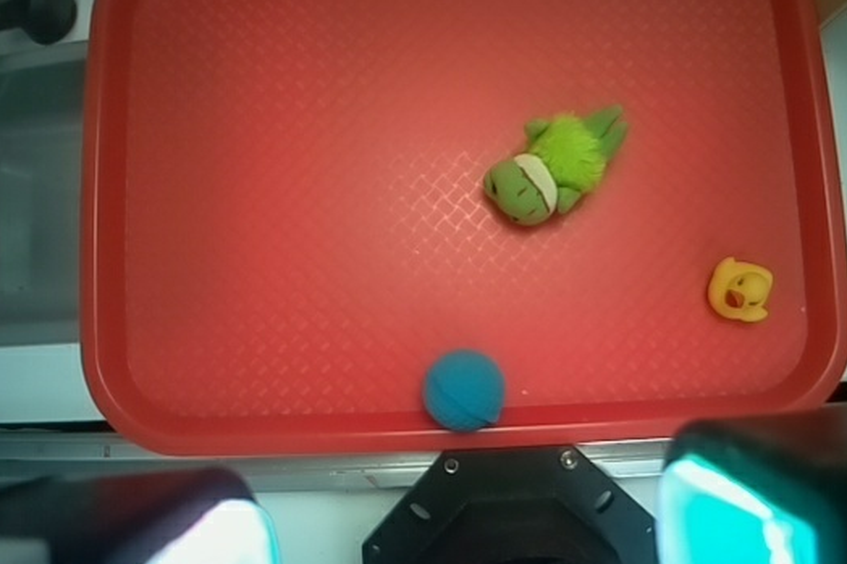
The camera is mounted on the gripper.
Prompt: I'd like to know the width of the yellow duck at pixel (739, 290). Use a full sentence.
Response: The real width of the yellow duck at pixel (739, 290) is roughly 30 millimeters.

Prompt: What's the distance to the green animal at pixel (555, 168) from the camera position? Use a full sentence.
Response: The scene depth at the green animal at pixel (555, 168) is 267 millimeters.

Prompt: depth from camera for the blue ball at pixel (466, 388)
Use a full sentence.
Response: In this image, the depth of the blue ball at pixel (466, 388) is roughly 255 millimeters.

Prompt: Distance of the yellow duck at pixel (739, 290) from the lens? Use a full sentence.
Response: Looking through the camera, the yellow duck at pixel (739, 290) is about 275 millimeters away.

